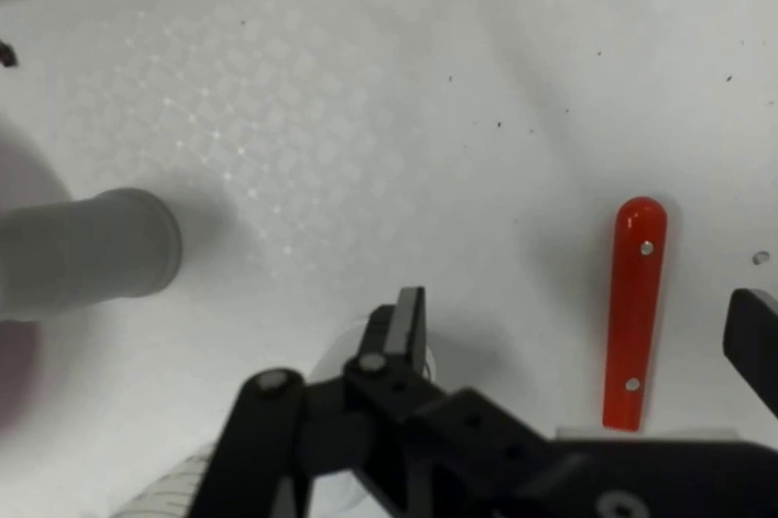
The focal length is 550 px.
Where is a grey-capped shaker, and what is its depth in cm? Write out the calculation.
Location: (83, 251)
Edge pixels: (68, 201), (88, 305)
Apparent span = √((88 − 68)² + (305 − 201)²) = 106 px
Actual span ≈ 3.7 cm
Depth = focal length × actual span ÷ apparent span = 550 × 3.7 ÷ 106 = 19.2 cm
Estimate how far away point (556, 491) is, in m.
0.07
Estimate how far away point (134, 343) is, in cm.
23.9
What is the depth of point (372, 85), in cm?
20.5
